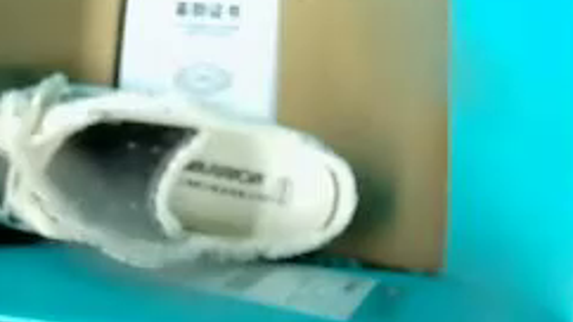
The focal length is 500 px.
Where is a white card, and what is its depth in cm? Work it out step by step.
Position in the image: (195, 39)
Edges: (122, 37), (278, 50)
Size in pixels = sqrt((278 - 122)^2 + (50 - 37)^2) = 157 px
True size ≈ 11.1 cm
Depth = focal length * true size / size in pixels = 500 * 11.1 / 157 = 35.4 cm
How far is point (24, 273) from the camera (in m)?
0.257
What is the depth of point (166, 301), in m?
0.231
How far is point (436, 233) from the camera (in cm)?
34.4
